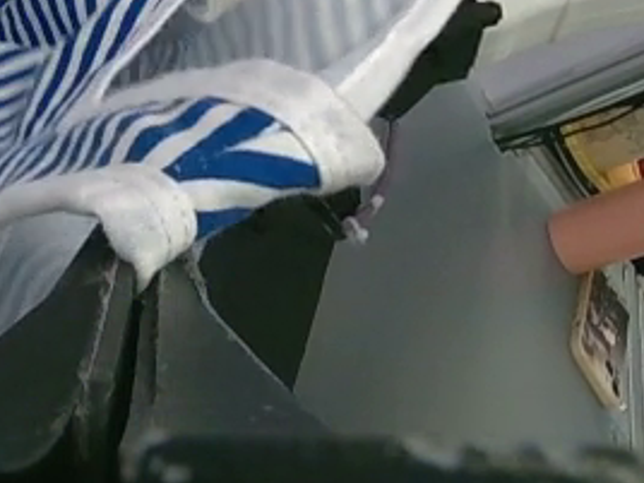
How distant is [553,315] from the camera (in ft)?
2.846

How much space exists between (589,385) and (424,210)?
0.844 ft

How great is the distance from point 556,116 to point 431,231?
0.230 m

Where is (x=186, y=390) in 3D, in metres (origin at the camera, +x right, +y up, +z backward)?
(-0.012, -0.013, -0.083)

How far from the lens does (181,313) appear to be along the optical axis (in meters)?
0.104

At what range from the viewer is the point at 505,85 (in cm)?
91.3

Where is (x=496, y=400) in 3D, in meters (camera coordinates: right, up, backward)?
(0.123, -0.113, -0.727)

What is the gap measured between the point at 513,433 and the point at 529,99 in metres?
0.322

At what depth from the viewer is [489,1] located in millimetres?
493

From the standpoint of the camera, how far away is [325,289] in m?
0.590

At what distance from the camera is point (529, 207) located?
91.4cm

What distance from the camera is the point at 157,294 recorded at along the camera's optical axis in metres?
0.110

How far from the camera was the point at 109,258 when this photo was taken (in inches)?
4.84

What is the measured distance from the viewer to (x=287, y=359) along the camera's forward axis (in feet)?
1.749

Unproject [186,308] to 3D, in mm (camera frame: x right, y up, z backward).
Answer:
(-15, -7, -106)
